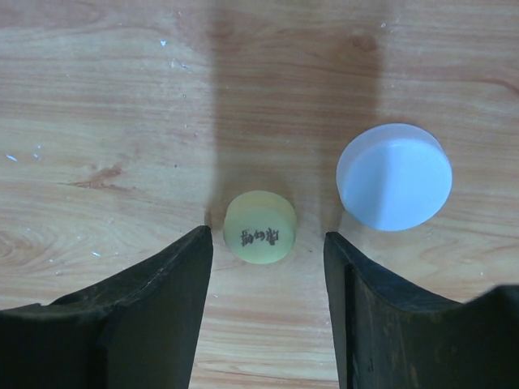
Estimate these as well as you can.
Quick check: width of the slim yellow bottle, in mm? Leave out the unit. 28
Estimate the camera's range to the slim yellow bottle. [mm] Leave out the unit. 135
teleop here, will the white cap fit between the pads at 50mm open? Write 1 for yes and 0 for no. 1
Along the viewing direction, how far away is the white cap, in mm? Leave out the unit. 121
